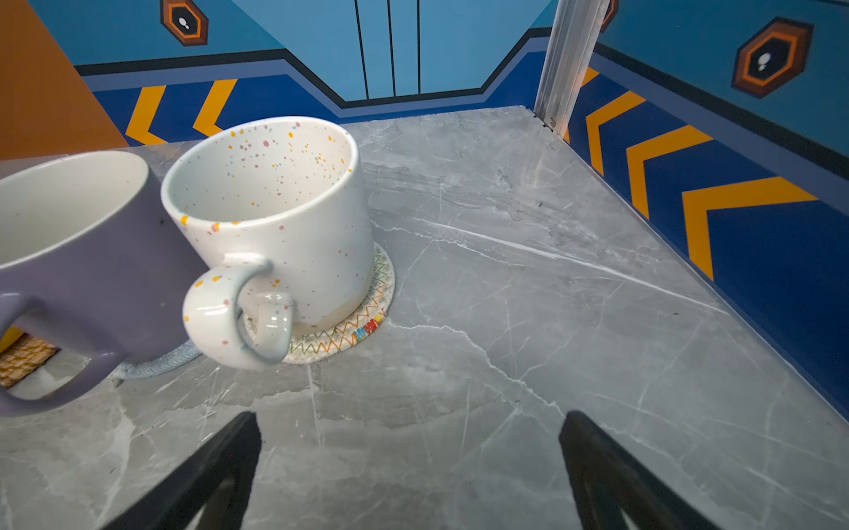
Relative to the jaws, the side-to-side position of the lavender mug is 14.0cm left.
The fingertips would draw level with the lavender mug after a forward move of 5.8cm.
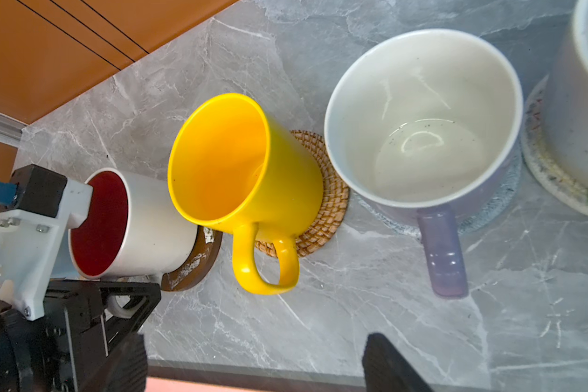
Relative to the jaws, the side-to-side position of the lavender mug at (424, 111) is 11.6cm right.
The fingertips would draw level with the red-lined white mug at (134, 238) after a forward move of 13.5cm.
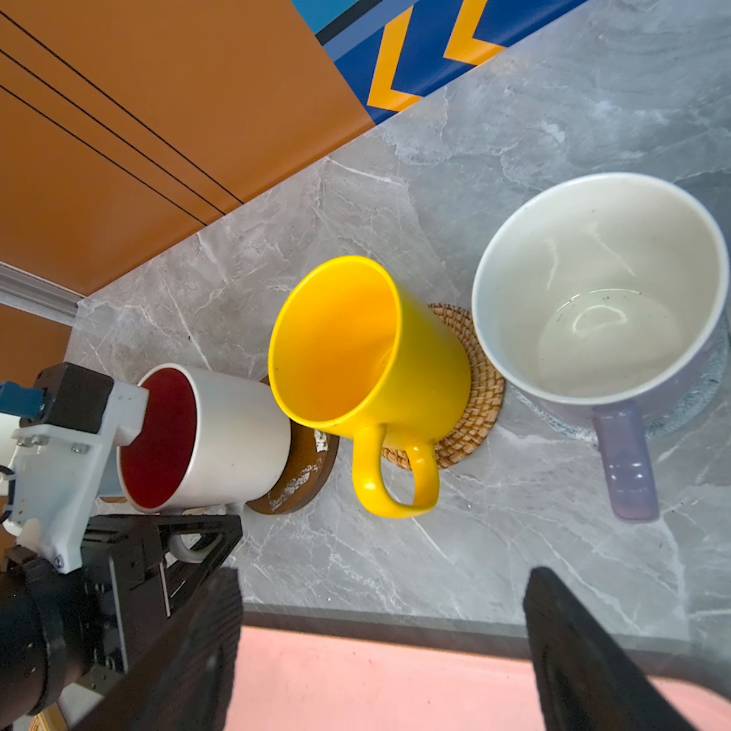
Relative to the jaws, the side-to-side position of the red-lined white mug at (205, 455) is 10.4cm left.
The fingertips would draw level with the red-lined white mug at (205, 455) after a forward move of 12.8cm.
